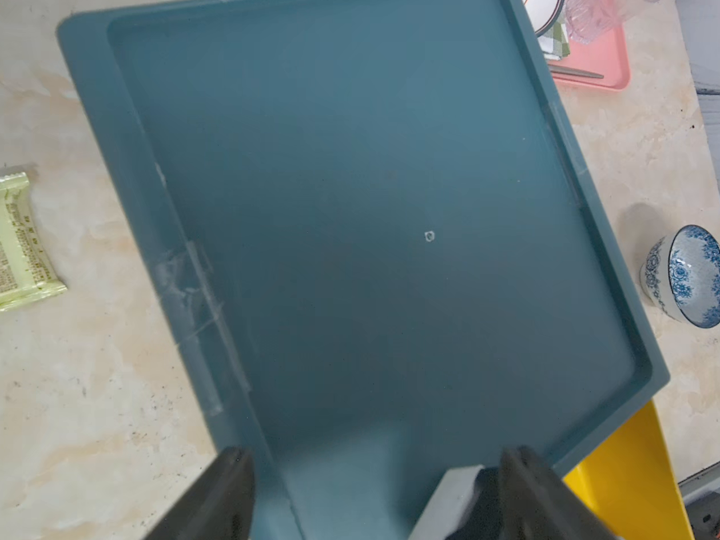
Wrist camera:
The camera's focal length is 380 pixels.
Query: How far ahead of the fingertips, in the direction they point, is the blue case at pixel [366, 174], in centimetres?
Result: 7.4
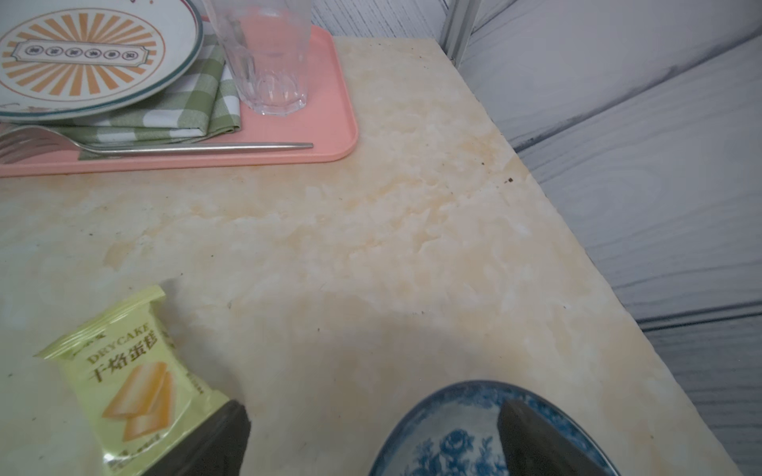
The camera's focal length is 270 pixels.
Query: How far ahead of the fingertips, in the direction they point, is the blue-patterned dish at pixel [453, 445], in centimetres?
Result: 2.0
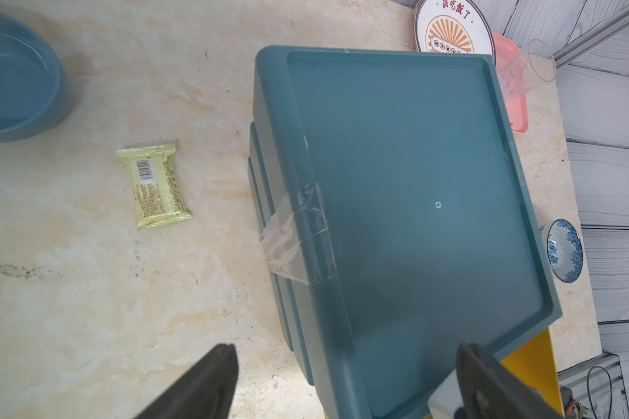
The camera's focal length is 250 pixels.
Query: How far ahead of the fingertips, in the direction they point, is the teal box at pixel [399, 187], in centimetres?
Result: 8.0
